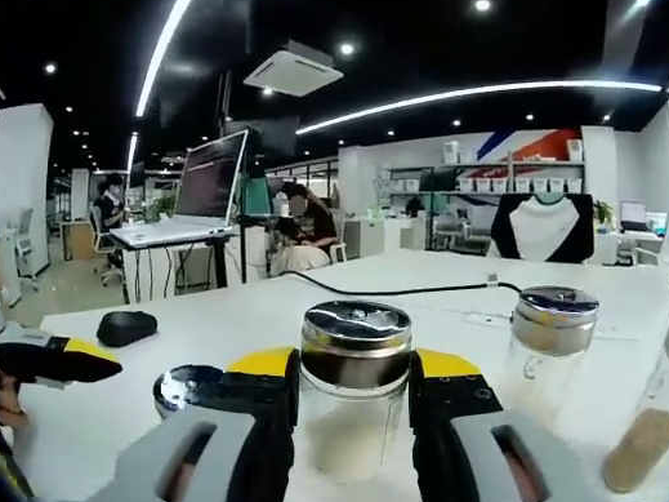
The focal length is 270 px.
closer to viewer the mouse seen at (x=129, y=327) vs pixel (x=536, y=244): The mouse seen at (x=129, y=327).
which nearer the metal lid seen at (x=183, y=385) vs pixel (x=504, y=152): The metal lid seen at (x=183, y=385).
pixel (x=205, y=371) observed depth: 122 mm.
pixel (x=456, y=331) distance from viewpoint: 346 mm.
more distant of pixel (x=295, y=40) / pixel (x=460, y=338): Pixel (x=295, y=40).
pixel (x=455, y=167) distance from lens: 4541 mm.
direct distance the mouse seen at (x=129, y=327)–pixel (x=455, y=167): 5218 mm.
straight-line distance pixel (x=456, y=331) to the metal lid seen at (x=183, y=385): 345 mm.
